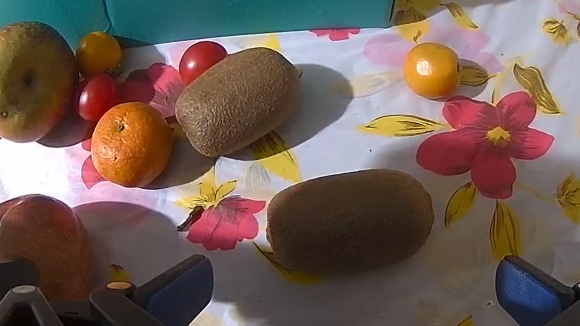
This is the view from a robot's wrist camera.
Is the yellow cherry tomato @ (432,66) too wide for a 60mm grip?
A. No
B. Yes

A

Camera stays still; the yellow cherry tomato @ (432,66) moves. Right or left to be horizontally centred?
A. right
B. left

B

